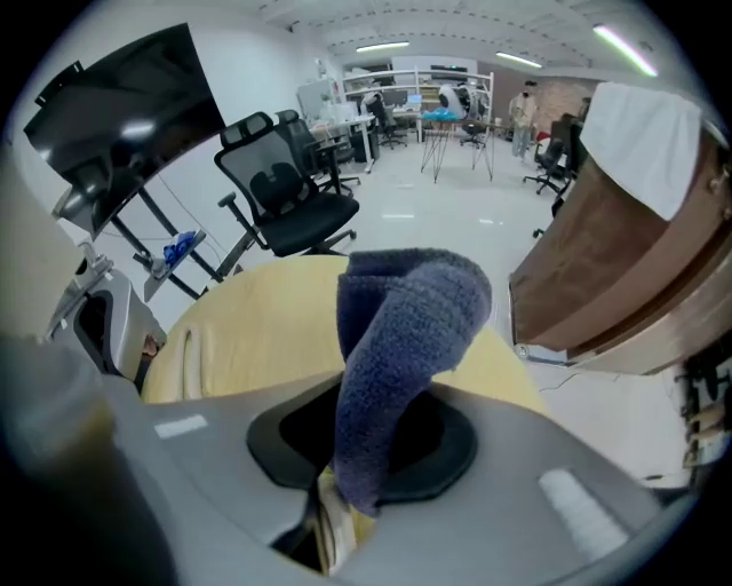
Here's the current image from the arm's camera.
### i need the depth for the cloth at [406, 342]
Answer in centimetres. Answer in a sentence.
The distance from the camera to the cloth at [406, 342] is 5.9 centimetres.

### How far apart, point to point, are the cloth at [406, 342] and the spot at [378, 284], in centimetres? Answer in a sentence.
The distance from the cloth at [406, 342] to the spot at [378, 284] is 2.6 centimetres.

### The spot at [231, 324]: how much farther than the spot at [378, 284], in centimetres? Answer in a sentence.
How much farther the spot at [231, 324] is than the spot at [378, 284] from the camera: 13.4 centimetres.

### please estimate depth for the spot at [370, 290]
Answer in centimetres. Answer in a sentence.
In camera coordinates, the spot at [370, 290] has a depth of 7.4 centimetres.

